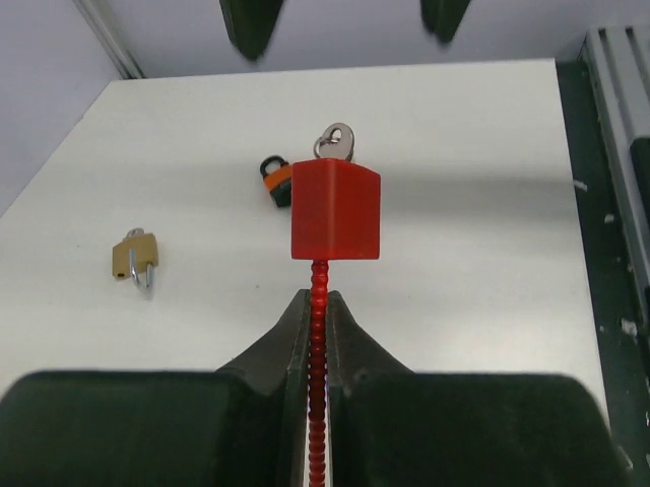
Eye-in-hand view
The surface at x=275, y=224 vs the surface at x=343, y=354: is the first one nearer the camera? Write 1 for yes and 0 for no.
0
If you measured from the camera, how much farther would the surface at x=71, y=71 be than the surface at x=570, y=228? (Unit: centimetres) Write numbers in words.
Twenty-five centimetres.
What's the depth to the surface at x=332, y=374? (Unit: centimetres) Write numbers in words.
Seven centimetres.
How far does the camera sit from the surface at x=456, y=349? (Unit: centimetres) Write numbers in words.
Thirty-two centimetres.
What's the range from the camera to the surface at x=541, y=212? (Unit: centimetres) Write numbers in words.
Thirty-eight centimetres.
how far away is the surface at x=275, y=224 from the surface at x=71, y=71
(Unit: centimetres) Write numbers in words.
Forty-seven centimetres.
